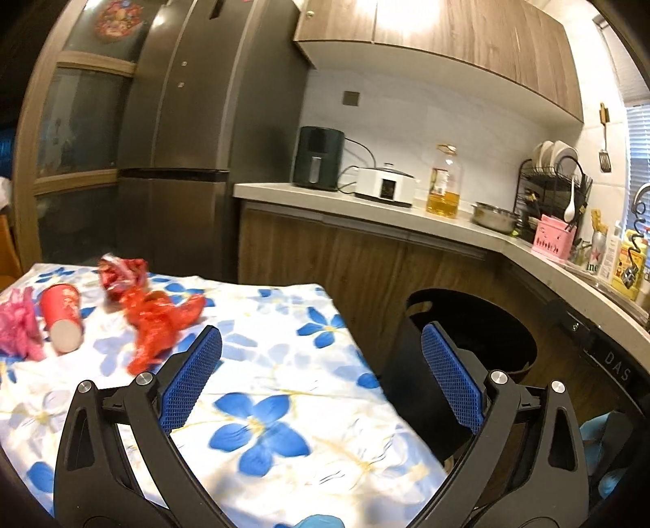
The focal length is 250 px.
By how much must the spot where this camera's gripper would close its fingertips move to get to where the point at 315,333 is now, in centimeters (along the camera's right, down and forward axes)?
(-1.1, 8.0, 24.0)

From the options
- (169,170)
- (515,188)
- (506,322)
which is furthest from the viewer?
(515,188)

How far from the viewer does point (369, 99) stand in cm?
114.2

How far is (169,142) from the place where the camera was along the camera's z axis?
0.73 metres

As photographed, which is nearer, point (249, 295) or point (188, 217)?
point (249, 295)

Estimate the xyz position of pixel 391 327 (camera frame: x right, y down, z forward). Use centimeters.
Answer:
(25.8, 25.7, 87.6)

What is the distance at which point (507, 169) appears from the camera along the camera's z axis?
104.8 cm

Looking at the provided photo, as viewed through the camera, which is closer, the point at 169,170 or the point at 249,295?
the point at 249,295

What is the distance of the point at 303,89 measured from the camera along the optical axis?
1.16 metres

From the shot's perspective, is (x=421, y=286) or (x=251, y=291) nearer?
(x=251, y=291)

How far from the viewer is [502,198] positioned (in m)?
1.10

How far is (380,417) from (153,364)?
0.26m

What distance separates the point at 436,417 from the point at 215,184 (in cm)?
84.0

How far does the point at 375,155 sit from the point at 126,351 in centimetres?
130.9

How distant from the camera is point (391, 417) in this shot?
230mm

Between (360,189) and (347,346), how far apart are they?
2.679ft

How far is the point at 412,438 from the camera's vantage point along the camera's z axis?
0.20 meters

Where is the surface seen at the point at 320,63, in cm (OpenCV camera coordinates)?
(-1.0, -108.5, 106.1)

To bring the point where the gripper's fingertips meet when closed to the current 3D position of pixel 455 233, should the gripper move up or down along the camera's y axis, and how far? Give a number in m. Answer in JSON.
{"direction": "up", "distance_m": 0.117}

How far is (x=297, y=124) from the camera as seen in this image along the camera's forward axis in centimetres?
123.8

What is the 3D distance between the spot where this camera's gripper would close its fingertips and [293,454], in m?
0.14

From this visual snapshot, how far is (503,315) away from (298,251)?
68.4cm

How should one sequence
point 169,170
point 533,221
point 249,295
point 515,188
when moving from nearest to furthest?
point 249,295
point 169,170
point 533,221
point 515,188

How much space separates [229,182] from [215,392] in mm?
767

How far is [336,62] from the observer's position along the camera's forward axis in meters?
1.03

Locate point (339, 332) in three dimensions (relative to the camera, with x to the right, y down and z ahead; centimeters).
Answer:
(2.7, 11.6, 38.2)

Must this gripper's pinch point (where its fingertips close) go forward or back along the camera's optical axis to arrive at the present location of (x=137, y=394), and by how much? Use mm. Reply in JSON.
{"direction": "back", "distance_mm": 77}
